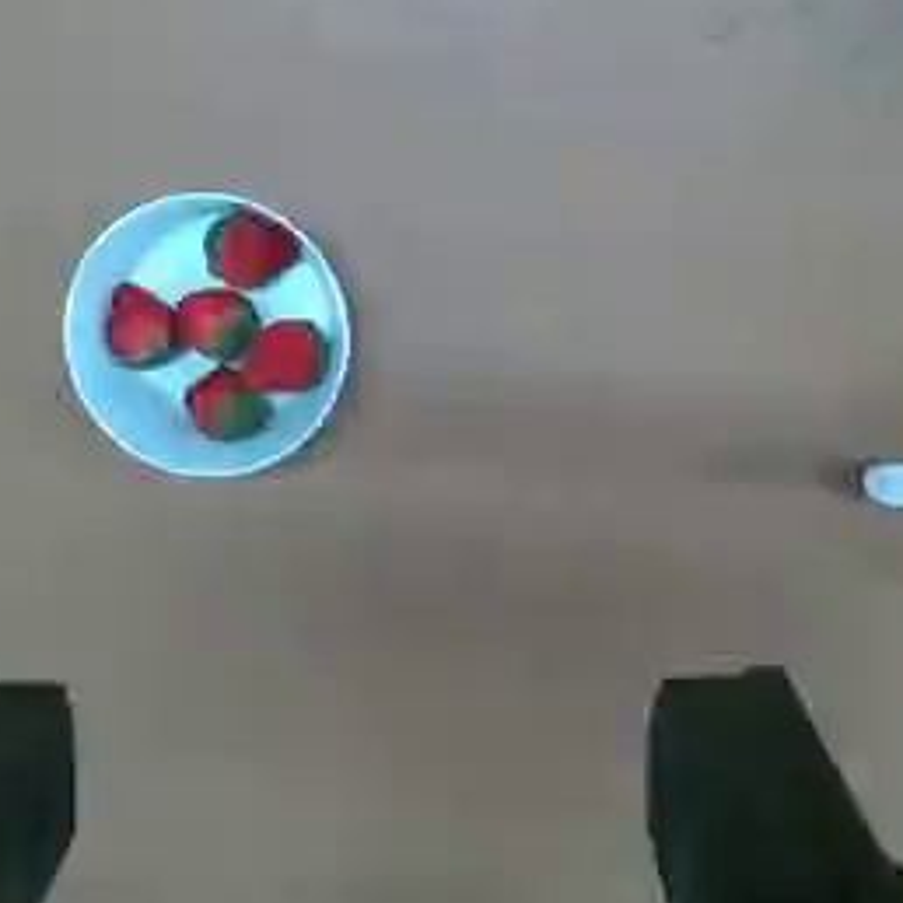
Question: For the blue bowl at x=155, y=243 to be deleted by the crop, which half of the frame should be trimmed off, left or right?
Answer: Left.

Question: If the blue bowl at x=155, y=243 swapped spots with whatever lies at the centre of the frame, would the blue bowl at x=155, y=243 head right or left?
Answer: Right.

